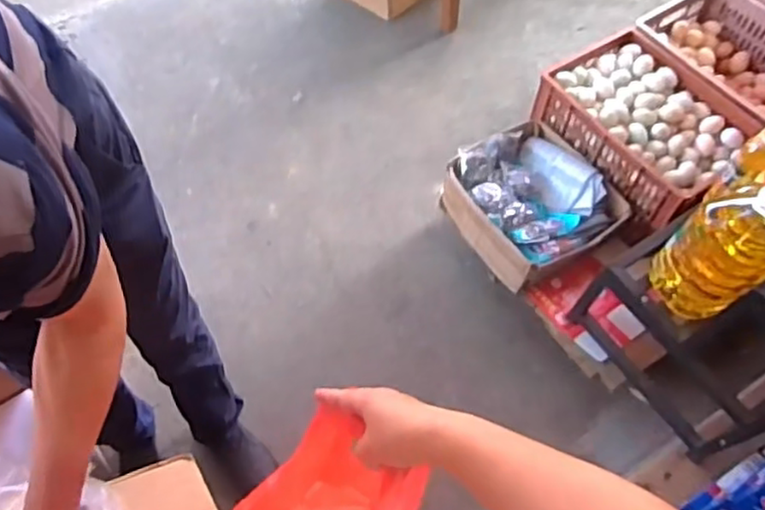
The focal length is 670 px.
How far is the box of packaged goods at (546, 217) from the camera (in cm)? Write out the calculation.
Edge pixels: (478, 141), (574, 258)
Physical size ≈ 36.8 cm
Size in the image = √((574 - 478)² + (258 - 141)²) = 151 px
Distance = focal length × physical size / size in the image = 670 × 36.8 / 151 = 163.3 cm
